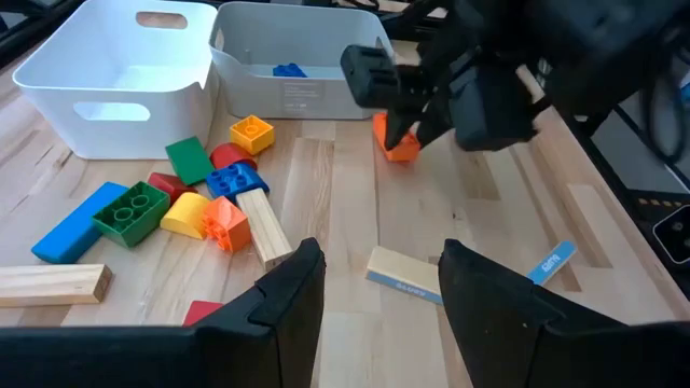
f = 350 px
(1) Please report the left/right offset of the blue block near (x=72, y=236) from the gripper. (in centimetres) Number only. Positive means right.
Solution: -21.8
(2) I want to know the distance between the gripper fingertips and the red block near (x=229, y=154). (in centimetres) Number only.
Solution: 26.6
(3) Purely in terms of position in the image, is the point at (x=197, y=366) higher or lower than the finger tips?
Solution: Lower
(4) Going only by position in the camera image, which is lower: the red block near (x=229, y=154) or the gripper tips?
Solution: The gripper tips
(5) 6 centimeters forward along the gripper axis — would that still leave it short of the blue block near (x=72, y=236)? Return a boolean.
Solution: True
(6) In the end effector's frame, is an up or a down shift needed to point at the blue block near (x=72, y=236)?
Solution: down
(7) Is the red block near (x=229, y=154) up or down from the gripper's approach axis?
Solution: down
